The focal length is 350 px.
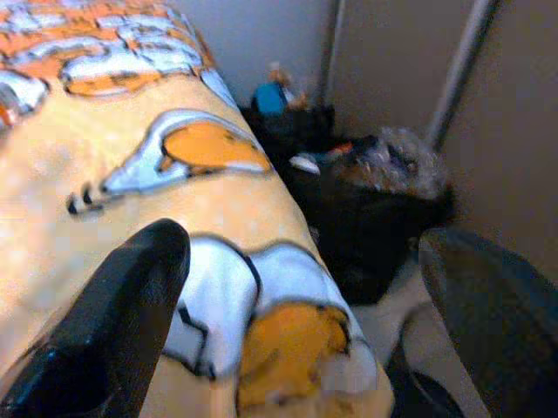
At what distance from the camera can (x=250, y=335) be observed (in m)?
0.26

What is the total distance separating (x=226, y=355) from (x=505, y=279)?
21.0cm

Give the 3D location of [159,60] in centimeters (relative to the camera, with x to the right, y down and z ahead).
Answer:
(-19.6, -24.2, 59.4)

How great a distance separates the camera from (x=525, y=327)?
0.07 m

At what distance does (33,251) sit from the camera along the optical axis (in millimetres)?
249

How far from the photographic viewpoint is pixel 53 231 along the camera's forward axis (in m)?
0.26

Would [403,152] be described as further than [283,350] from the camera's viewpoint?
Yes

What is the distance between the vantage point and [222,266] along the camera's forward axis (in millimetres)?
259

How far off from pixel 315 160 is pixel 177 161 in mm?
747

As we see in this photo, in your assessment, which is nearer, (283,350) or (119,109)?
(283,350)

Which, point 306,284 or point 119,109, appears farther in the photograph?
point 119,109

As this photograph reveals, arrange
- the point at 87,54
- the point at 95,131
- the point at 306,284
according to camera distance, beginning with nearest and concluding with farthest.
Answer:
the point at 306,284, the point at 95,131, the point at 87,54

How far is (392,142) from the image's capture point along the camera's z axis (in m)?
0.99

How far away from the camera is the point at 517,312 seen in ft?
0.22

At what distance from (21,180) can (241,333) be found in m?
0.23

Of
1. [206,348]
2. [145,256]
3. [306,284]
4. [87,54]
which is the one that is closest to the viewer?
[145,256]

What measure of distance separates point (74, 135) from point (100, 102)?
8.6cm

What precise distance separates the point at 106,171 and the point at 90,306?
28.8cm

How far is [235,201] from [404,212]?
0.70 m

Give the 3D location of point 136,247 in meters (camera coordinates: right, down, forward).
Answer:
(-0.032, 0.010, 0.080)

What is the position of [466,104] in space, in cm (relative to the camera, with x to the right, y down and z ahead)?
(50.3, -26.7, 93.9)

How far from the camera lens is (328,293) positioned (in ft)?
1.02

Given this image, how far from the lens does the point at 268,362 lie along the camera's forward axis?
0.27 m
